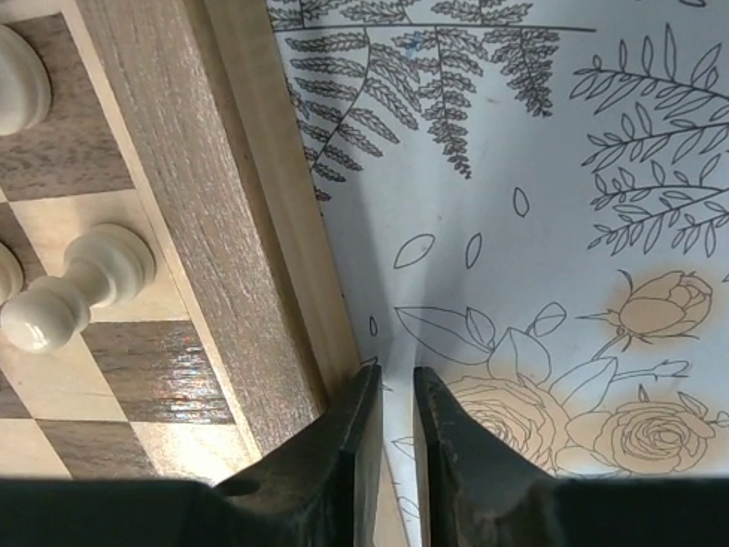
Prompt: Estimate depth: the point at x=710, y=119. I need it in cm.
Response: About 10.3 cm

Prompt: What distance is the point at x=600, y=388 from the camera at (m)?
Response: About 0.138 m

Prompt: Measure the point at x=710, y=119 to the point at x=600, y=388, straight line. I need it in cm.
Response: About 6.6 cm

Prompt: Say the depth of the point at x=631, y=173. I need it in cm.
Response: About 11.1 cm

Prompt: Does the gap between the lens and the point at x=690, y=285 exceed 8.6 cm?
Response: Yes

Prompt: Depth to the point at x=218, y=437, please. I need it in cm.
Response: About 16.1 cm

